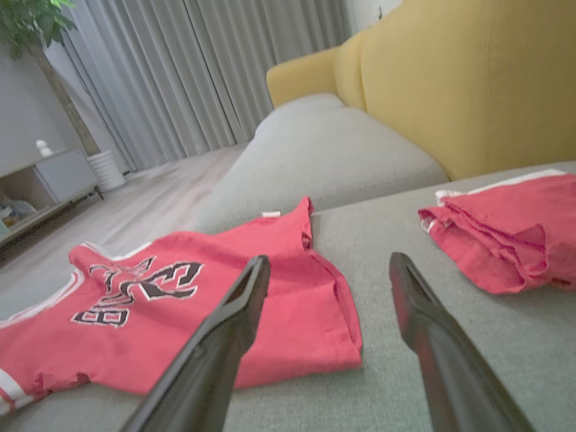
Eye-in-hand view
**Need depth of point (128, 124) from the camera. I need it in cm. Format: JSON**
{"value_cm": 380}

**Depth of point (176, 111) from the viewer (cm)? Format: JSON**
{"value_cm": 373}

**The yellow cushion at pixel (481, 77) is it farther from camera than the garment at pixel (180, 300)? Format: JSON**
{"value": true}

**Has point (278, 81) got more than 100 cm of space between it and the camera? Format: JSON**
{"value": true}

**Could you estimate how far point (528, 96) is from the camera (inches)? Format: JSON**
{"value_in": 17}

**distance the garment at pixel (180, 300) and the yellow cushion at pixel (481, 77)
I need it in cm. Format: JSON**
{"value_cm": 54}

